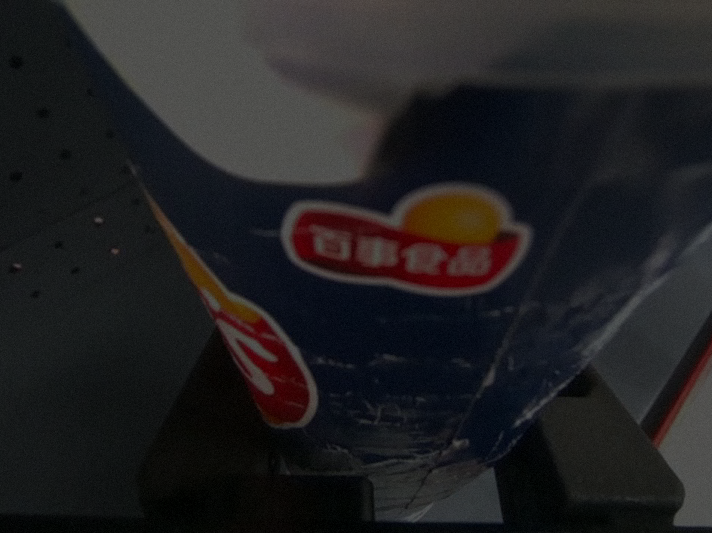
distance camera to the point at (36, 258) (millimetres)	269
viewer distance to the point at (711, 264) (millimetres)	367
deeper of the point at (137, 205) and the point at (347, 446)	point at (137, 205)
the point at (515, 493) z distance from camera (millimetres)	76
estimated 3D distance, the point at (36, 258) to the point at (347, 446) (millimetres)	273
